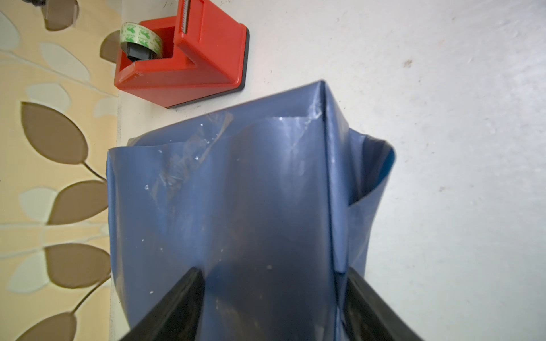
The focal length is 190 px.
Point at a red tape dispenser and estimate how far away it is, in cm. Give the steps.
Pixel: (196, 70)
Edges: (121, 47), (247, 59)
Size in pixels = √((247 - 121)² + (59 - 47)²) = 127 px
Actual size ≈ 12.5 cm
Distance from the camera = focal length × actual size / size in pixels = 190 × 12.5 / 127 = 18.7 cm
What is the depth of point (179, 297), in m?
0.073
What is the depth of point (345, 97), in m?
0.138
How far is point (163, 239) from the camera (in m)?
0.118
